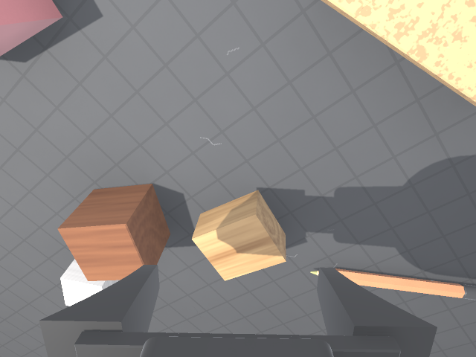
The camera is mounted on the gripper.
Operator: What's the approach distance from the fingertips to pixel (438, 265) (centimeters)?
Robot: 6.1cm.
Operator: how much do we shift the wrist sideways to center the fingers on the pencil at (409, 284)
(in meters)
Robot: Roughly 0.115m to the right.
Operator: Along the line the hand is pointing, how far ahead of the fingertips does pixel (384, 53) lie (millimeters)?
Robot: About 40mm along the axis.
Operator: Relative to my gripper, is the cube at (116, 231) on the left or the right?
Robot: I'd say left.
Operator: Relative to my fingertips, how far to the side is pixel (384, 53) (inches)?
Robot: It comes to 2.7in to the right.
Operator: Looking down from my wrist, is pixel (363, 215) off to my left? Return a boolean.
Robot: False
